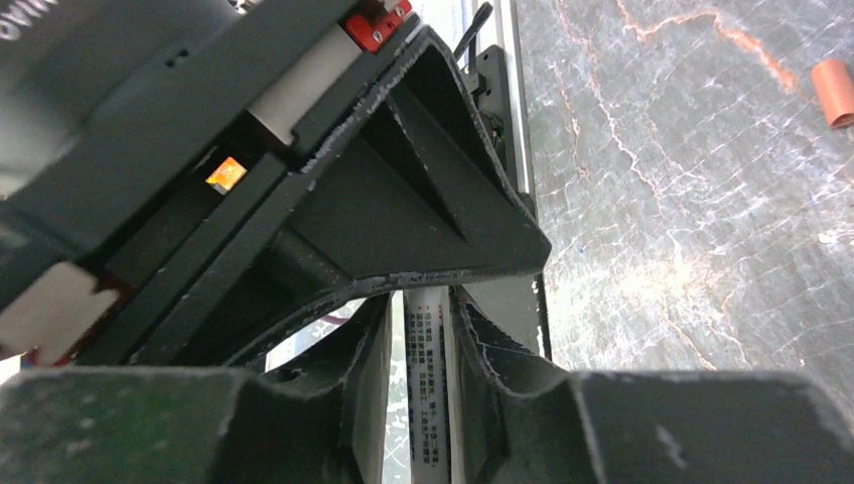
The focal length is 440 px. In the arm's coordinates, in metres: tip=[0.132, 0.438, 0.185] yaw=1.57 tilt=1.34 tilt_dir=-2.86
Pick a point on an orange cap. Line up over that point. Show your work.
Orange cap: at (831, 78)
Where the gripper would land: (652, 332)
Error right in the picture ~ 0.106 m
Error up in the picture ~ 0.106 m
Picture right, in the arm's axes = (cos(yaw), sin(yaw)) = (cos(1.57), sin(1.57)) = (0.001, 1.000)
Picture up, in the arm's axes = (-sin(yaw), cos(yaw)) = (-1.000, 0.001)
Move = error right * picture right + error up * picture up = 0.106 * (0.001, 1.000) + 0.106 * (-1.000, 0.001) = (-0.106, 0.106) m
Target = tip + move = (0.132, 0.438) + (-0.106, 0.106) = (0.026, 0.544) m
Length of the move = sqrt((-0.106)**2 + 0.106**2) = 0.150 m
Lined up already (within 0.02 m)? 0.150 >= 0.02, so no
